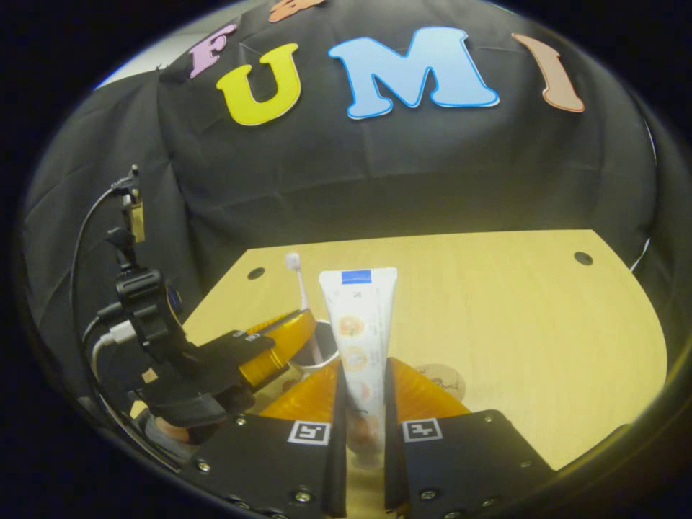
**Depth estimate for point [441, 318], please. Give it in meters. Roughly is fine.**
It's about 0.35 m away.

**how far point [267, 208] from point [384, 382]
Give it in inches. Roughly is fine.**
About 28 in, straight-line.

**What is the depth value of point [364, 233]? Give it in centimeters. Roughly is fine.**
66 cm.

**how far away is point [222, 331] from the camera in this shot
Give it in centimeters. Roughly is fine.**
It's roughly 43 cm from the lens.

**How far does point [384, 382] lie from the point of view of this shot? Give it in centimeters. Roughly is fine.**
It's about 11 cm away.

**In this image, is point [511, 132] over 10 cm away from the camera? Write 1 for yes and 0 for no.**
1

